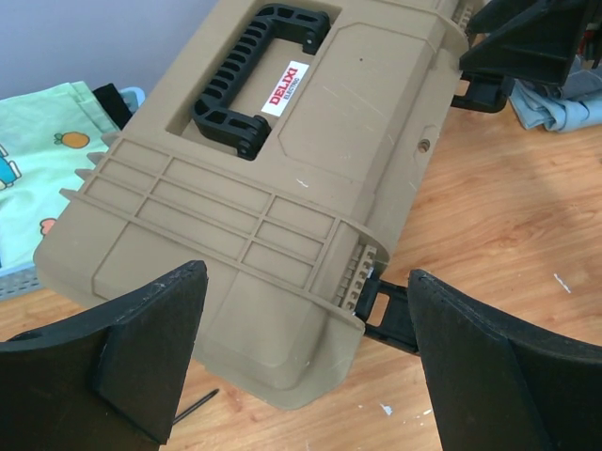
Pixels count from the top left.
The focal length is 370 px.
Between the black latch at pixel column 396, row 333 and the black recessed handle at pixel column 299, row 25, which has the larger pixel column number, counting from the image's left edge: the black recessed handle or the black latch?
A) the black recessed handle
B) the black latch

B)

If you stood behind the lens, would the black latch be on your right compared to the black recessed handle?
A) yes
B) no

A)

